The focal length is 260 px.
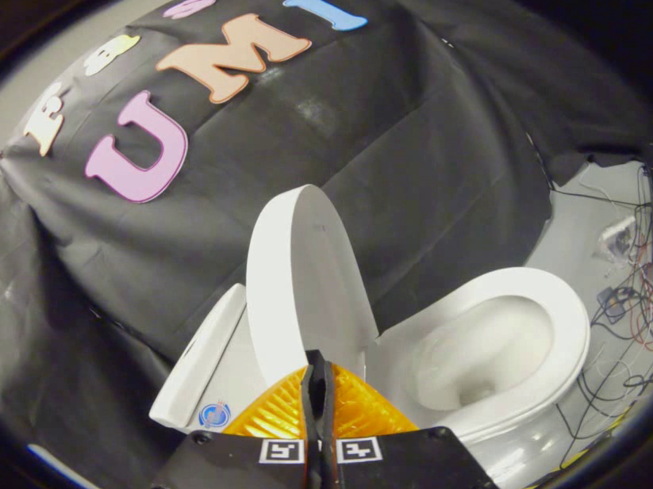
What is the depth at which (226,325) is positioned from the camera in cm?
35.7

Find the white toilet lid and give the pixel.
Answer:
(301,280)

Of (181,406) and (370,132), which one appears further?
(370,132)

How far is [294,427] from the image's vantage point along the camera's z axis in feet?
0.24

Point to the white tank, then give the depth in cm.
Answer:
[202,368], 26.8 cm

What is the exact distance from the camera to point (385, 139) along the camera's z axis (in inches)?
25.07

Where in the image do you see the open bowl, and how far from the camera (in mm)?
(484, 356), 375 mm

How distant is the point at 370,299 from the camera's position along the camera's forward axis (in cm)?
71.6

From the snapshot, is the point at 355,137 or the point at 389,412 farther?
the point at 355,137

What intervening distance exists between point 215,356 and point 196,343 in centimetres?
4.4

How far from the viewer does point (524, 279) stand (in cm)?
32.2

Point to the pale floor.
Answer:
[583, 225]

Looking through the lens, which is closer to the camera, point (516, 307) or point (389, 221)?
point (516, 307)

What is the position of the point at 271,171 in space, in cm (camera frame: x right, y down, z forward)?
(-13.2, -20.7, 60.6)

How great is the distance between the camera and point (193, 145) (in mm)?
546

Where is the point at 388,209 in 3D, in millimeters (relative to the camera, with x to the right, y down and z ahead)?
(164, -108, 673)

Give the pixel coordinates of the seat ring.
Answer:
[567, 320]

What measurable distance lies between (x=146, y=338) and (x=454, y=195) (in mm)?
1030

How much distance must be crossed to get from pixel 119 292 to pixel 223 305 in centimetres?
46.3

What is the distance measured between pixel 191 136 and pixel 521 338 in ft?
2.80

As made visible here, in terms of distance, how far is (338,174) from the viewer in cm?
63.5

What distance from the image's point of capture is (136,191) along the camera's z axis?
0.55 metres
